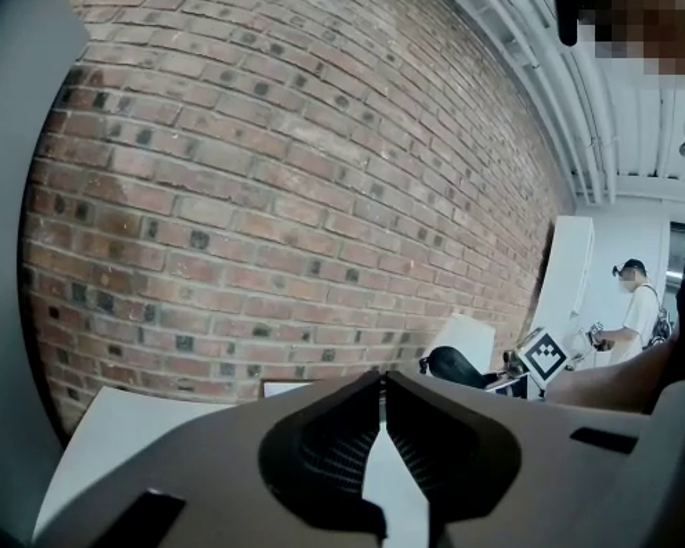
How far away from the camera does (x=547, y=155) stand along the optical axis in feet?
3.107

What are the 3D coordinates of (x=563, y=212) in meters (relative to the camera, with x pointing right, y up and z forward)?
(2.070, 0.585, 1.259)

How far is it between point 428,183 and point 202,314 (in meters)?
0.717

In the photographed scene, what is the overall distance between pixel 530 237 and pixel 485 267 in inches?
23.34

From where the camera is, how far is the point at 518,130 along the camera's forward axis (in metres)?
0.747

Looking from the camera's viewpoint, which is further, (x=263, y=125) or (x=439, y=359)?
(x=263, y=125)

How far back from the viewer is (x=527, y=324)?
1230mm

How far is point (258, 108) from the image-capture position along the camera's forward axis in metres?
0.382

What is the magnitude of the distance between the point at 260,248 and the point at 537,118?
1.854m

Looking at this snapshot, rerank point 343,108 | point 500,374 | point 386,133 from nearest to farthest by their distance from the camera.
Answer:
point 500,374, point 343,108, point 386,133

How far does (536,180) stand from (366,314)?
1388 millimetres

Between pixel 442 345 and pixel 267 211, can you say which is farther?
pixel 442 345

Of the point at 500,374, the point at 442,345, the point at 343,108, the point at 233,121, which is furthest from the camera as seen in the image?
the point at 442,345

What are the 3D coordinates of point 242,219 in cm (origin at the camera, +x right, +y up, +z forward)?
(-21.7, 11.5, 43.2)

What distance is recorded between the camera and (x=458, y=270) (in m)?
0.734

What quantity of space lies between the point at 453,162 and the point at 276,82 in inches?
23.80

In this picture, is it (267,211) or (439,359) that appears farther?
(267,211)

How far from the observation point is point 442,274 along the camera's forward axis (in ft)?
2.298

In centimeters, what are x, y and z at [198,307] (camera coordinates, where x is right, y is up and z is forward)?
(-32.4, -7.6, 43.3)

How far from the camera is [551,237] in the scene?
116.5 centimetres

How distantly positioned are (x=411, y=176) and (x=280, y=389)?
70.5 centimetres

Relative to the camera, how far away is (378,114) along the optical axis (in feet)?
1.579

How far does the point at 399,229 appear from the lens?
0.587m
